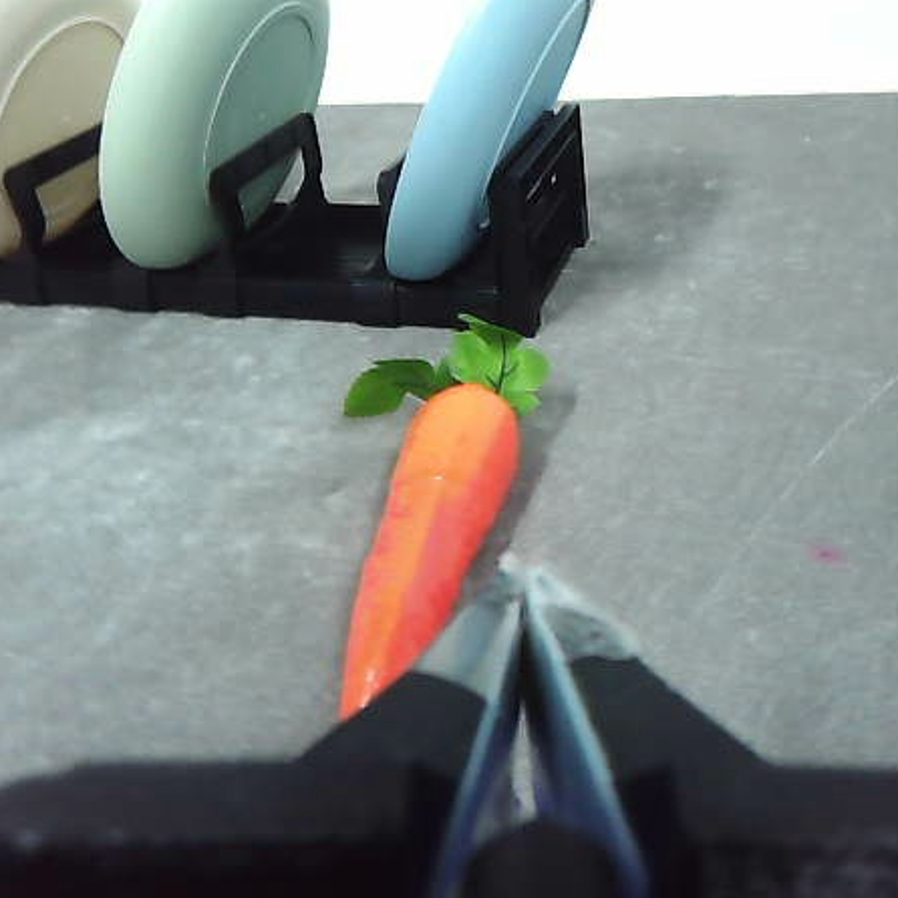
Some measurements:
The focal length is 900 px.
Aligning with the plate at column 224, row 51. Lateral correction? Vertical correction?
A: 0.13 meters left, then 0.08 meters up
B: 0.13 meters right, then 0.08 meters down
C: 0.13 meters left, then 0.08 meters down
D: 0.13 meters right, then 0.08 meters up
Answer: A
Robot, how far forward along the gripper's pointing direction is the carrot at column 458, row 460 from your fingertips?
A: 0.28 meters
B: 0.46 meters
C: 0.77 meters
D: 0.17 meters
Answer: D
Looking at this photo, what's the depth of the plate at column 224, row 51?
A: 0.58 meters
B: 0.83 meters
C: 1.19 meters
D: 0.41 meters
Answer: D
Tell me whether the carrot at column 458, row 460 is left or right of the end effector.
A: right
B: left
Answer: B
